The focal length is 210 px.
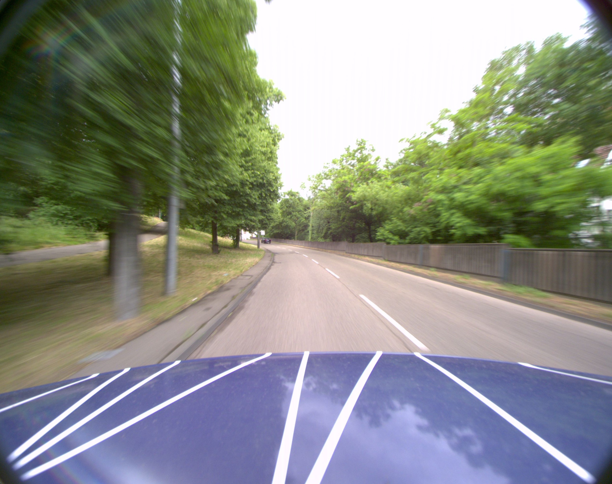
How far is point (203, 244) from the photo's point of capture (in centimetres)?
2524

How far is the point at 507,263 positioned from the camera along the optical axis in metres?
5.75

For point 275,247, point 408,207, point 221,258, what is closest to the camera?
point 408,207

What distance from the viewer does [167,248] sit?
5201 mm

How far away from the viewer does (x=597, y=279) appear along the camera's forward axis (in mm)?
4030

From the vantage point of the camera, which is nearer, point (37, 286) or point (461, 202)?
point (37, 286)

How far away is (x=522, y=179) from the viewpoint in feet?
21.2

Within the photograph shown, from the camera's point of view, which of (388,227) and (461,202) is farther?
(388,227)

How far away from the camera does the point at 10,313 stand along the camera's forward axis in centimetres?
428

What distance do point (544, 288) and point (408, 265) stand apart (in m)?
6.01

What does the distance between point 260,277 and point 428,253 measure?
7511 mm

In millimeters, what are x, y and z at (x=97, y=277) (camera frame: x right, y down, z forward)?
(-7491, 1173, 7662)

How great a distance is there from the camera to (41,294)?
5464 millimetres

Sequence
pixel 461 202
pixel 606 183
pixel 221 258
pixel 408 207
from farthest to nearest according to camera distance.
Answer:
pixel 221 258 → pixel 408 207 → pixel 461 202 → pixel 606 183

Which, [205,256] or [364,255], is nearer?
[205,256]

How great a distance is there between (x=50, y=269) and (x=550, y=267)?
15.7 meters

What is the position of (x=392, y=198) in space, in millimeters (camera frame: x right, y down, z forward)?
(6217, -3343, 15653)

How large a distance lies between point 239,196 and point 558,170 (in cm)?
1572

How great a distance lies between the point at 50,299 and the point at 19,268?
20.7 feet

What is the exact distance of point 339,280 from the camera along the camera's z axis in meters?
9.02

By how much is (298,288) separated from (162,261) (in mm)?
4263

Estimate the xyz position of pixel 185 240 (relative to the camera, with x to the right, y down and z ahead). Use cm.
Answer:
(-1376, -43, 2439)

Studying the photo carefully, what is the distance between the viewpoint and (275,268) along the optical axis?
532 inches
